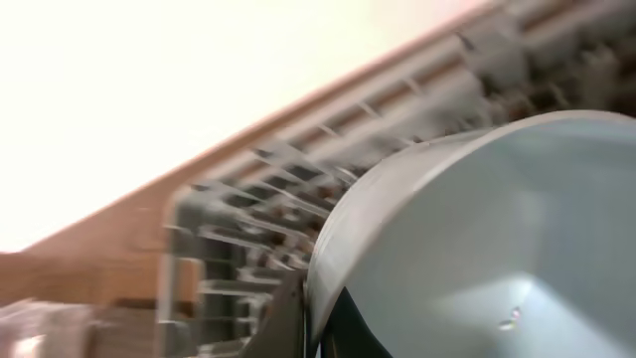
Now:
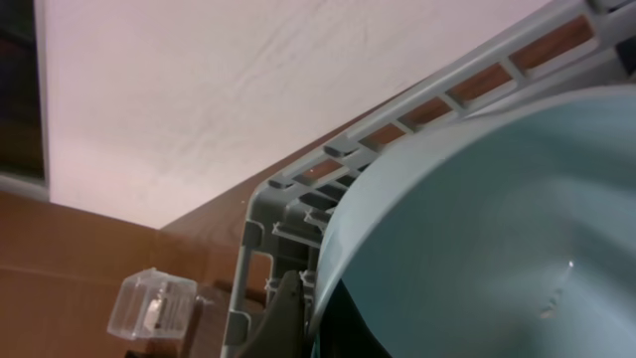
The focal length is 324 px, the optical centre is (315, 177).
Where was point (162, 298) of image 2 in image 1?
[41, 334]
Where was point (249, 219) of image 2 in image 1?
[170, 225]
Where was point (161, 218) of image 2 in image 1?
[20, 239]
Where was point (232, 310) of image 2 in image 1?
[162, 321]
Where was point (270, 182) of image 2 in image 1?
[191, 185]
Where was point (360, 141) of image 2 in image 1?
[290, 143]
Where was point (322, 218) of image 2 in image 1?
[259, 217]
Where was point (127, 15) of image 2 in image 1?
out of view
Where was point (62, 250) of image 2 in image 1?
out of view
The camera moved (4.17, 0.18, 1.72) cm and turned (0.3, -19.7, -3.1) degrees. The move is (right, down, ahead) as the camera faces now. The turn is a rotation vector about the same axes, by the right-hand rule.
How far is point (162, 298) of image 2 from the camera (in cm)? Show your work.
Match in image 1: (41, 334)
Lens distortion: small
Corrected for the turn = (41, 334) rotated by (-0.3, 19.7, 3.1) degrees = (187, 297)
Parallax in x = 187 - 162 = 25 px
Pixels from centre = 187 - 315 = -128 px
Depth = (focal length * move right - pixels from centre * move ahead) / parallax = (324 * 4.17 - (-128) * 1.72) / 25 = (1351.08 - (-220.16)) / 25 = 1571.24 / 25 = 62.8 cm
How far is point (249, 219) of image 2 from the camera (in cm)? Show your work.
Match in image 1: (170, 225)
Lens distortion: small
Corrected for the turn = (170, 225) rotated by (-0.3, 19.7, 3.1) degrees = (288, 218)
Parallax in x = 288 - 249 = 39 px
Pixels from centre = 288 - 315 = -27 px
Depth = (focal length * move right - pixels from centre * move ahead) / parallax = (324 * 4.17 - (-27) * 1.72) / 39 = (1351.08 - (-46.44)) / 39 = 1397.52 / 39 = 35.8 cm
